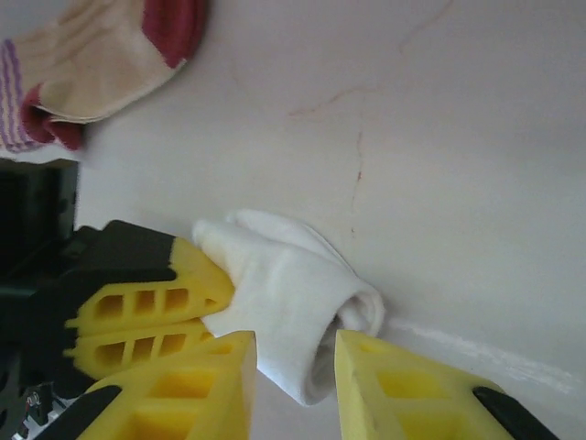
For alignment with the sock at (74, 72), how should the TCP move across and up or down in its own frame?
left: 147 mm and up: 53 mm
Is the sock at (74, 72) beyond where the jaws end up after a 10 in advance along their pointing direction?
no
